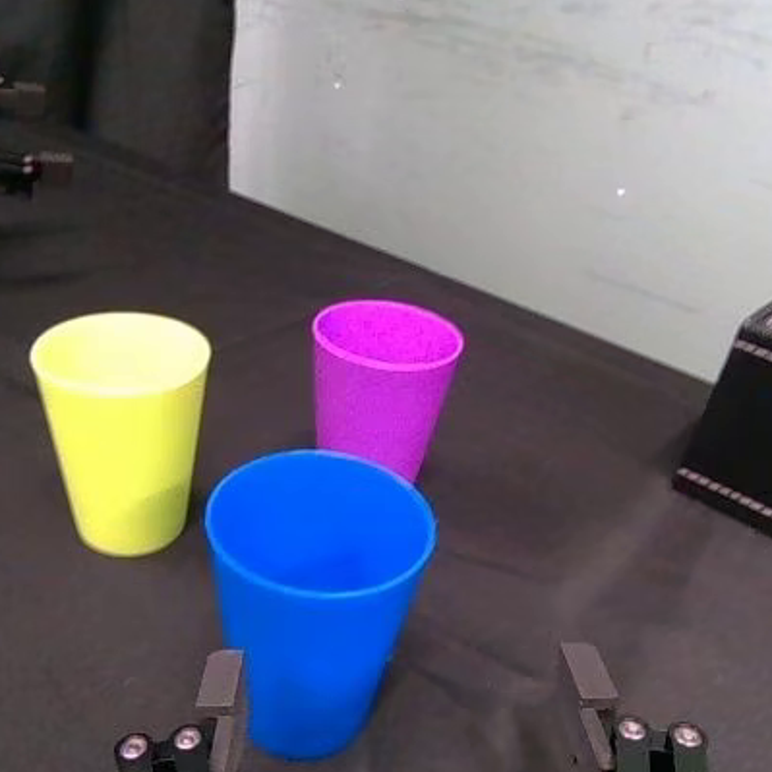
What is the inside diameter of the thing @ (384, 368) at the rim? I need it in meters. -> 0.06
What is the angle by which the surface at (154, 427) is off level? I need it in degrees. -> 80
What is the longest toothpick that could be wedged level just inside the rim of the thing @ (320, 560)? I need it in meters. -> 0.06
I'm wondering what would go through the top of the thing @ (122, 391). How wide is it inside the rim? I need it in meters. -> 0.06
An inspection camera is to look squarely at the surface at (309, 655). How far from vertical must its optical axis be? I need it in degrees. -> 81
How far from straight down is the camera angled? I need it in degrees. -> 62
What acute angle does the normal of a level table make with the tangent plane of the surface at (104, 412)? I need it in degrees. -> 10
